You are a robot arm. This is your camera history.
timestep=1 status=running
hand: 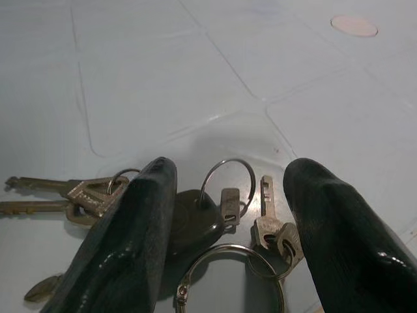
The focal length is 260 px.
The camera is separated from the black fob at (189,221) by 104 mm.
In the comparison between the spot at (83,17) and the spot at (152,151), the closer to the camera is the spot at (152,151).
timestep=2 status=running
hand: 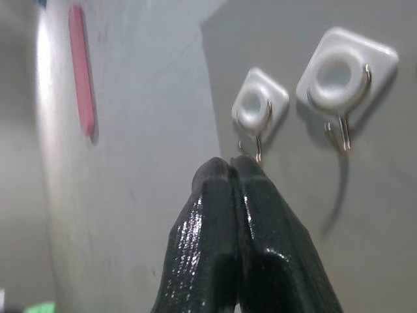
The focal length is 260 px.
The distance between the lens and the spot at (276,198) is 71 mm.
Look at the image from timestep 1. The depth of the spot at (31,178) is 125 mm.
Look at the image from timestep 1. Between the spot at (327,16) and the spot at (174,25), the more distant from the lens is the spot at (327,16).
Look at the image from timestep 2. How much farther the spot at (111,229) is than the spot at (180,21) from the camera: 244 mm.
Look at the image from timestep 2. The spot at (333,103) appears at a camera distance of 139 mm.
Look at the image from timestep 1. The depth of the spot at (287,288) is 105 mm.
